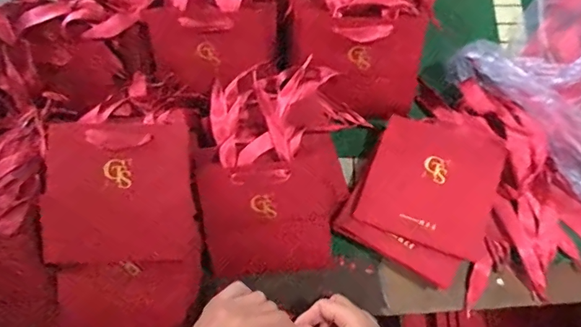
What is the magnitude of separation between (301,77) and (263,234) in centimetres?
18.5

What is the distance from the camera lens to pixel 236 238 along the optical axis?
1.618 ft

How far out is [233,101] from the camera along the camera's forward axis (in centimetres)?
51.2

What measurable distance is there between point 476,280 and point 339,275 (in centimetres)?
15.3

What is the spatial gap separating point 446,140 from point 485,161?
49 millimetres

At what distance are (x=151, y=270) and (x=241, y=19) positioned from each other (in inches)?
11.93

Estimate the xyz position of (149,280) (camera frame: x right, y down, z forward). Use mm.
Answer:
(-153, 127, 478)

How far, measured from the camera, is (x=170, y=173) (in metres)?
0.473

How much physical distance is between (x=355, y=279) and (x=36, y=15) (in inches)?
18.38

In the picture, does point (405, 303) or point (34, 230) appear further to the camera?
point (405, 303)

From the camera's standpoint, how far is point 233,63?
21.10 inches

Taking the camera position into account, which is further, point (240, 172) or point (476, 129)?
point (476, 129)

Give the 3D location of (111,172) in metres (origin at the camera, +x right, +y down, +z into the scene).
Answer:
(-0.182, 0.009, 0.447)

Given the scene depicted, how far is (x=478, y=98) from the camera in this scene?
543 millimetres

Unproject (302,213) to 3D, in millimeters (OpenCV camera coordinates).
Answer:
(14, 57, 503)

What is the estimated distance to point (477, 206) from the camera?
492mm

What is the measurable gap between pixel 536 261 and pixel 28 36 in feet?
2.037

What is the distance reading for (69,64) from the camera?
510 millimetres

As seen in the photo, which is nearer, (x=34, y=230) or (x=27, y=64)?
(x=34, y=230)

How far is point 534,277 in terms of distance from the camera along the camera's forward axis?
1.611ft

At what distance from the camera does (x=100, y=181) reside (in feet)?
1.481
